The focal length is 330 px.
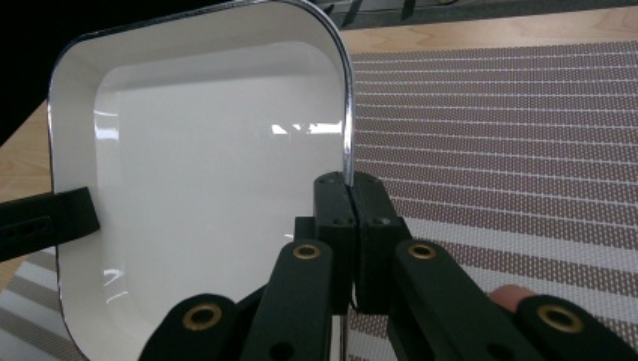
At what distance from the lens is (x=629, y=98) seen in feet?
0.63

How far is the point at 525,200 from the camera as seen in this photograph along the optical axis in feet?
0.58

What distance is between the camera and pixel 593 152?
7.14 inches

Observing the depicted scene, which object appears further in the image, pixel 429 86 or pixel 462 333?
pixel 429 86

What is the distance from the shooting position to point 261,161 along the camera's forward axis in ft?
0.45

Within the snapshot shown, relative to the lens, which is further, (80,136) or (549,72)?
(549,72)

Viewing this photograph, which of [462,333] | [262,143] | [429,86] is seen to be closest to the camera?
[462,333]

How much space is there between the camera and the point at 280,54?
0.13 metres

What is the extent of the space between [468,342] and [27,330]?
11.80 inches

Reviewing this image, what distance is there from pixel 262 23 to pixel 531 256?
165mm

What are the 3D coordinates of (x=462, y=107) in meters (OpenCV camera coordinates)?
(0.099, -0.050, 0.224)

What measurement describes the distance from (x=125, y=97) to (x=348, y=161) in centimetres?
13.7

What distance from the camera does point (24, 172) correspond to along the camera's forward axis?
13.34 inches

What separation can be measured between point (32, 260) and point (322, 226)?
30.5 centimetres

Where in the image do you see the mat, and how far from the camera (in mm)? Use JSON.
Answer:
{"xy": [510, 136], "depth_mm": 201}

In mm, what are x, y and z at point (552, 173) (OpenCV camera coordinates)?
(131, -4, 181)

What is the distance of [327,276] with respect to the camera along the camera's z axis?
6.1cm

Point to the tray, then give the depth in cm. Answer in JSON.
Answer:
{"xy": [209, 181], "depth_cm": 15.1}

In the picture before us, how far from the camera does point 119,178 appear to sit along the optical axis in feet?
0.55
